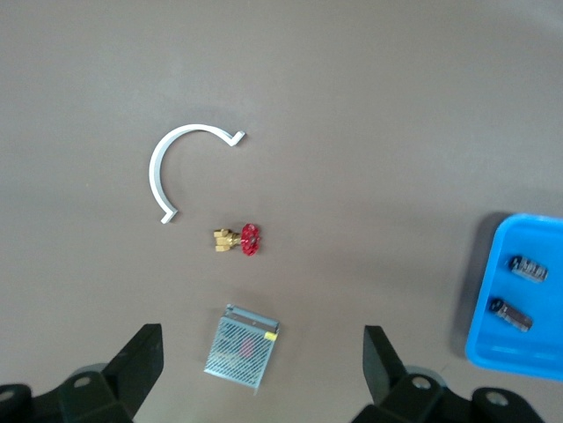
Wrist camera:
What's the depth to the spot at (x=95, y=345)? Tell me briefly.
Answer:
Relative to the camera, the spot at (x=95, y=345) sits at a depth of 638 millimetres.
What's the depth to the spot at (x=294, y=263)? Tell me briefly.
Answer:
Relative to the camera, the spot at (x=294, y=263) sits at a depth of 588 millimetres.
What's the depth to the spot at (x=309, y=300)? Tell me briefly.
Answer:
Relative to the camera, the spot at (x=309, y=300) sits at a depth of 597 millimetres.
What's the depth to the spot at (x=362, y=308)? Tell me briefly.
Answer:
Relative to the camera, the spot at (x=362, y=308) sits at a depth of 594 millimetres.
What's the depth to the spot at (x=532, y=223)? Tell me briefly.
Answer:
Relative to the camera, the spot at (x=532, y=223) sits at a depth of 522 millimetres.
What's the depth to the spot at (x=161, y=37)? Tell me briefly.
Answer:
Relative to the camera, the spot at (x=161, y=37) sits at a depth of 538 millimetres.
